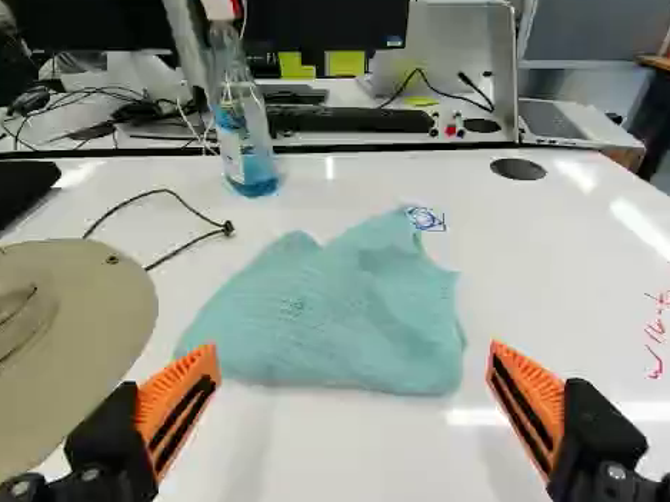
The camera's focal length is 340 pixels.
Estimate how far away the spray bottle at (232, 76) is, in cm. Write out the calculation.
Physical size ≈ 5.3 cm
Endpoints: (208, 82), (250, 73)
Size in pixels = √((250 − 208)² + (82 − 73)²) = 43 px
Depth = focal length × physical size / size in pixels = 340 × 5.3 / 43 = 41.9 cm
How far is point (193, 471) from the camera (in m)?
0.21
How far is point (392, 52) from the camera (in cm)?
84.4
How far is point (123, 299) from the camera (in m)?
0.30
